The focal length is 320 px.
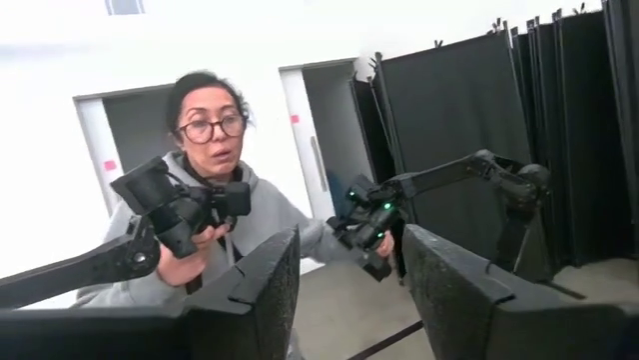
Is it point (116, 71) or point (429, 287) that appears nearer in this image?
point (429, 287)

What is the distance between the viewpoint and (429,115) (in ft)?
6.855

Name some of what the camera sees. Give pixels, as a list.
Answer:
- person (262,212)

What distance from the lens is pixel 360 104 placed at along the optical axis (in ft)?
8.311

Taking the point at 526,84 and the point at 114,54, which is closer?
the point at 526,84

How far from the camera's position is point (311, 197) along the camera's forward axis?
350.4 centimetres

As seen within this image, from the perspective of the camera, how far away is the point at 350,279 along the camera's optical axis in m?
3.032

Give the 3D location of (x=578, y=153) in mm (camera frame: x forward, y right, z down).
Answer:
(2124, 1678, -174)

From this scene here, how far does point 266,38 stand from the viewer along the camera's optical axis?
124.62 inches

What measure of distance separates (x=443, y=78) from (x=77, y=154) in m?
2.900

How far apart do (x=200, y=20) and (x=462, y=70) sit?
2339 mm

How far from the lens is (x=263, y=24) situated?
314.7cm

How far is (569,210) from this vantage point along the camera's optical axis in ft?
7.230

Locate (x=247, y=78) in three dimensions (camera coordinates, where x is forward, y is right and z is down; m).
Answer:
(3.121, -0.763, -0.979)

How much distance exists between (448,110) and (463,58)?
0.337m

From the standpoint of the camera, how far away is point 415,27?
2.764 metres

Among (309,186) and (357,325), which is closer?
(357,325)

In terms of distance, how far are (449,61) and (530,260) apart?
56.94 inches
